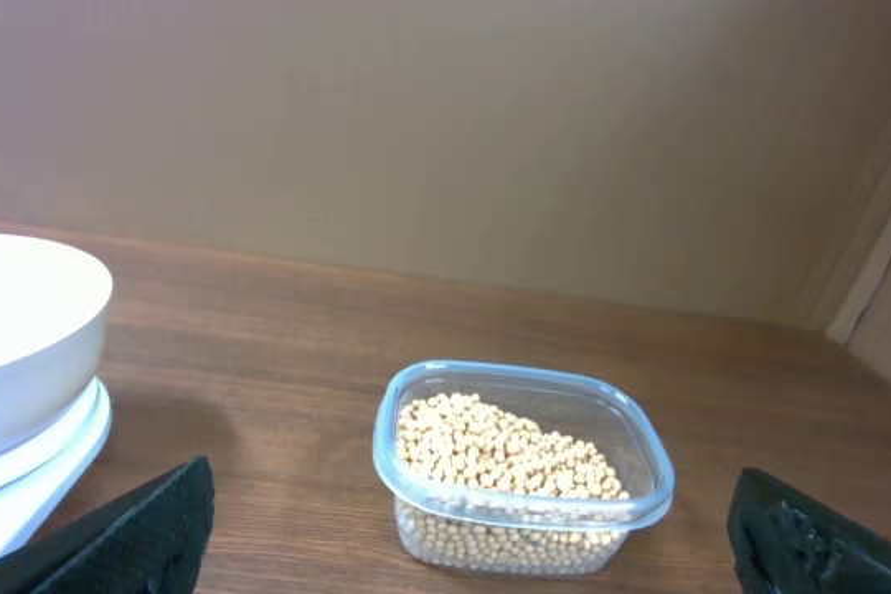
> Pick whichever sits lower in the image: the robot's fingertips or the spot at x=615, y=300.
the robot's fingertips
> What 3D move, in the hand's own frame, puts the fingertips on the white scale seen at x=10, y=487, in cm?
left 22.6 centimeters, down 12.1 centimeters and forward 12.3 centimeters
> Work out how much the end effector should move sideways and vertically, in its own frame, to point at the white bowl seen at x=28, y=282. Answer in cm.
left 27.4 centimeters and down 5.7 centimeters
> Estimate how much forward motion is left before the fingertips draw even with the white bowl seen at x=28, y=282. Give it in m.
about 0.225 meters
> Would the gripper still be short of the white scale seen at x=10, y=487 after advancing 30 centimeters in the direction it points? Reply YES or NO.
NO
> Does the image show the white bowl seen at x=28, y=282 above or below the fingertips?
above
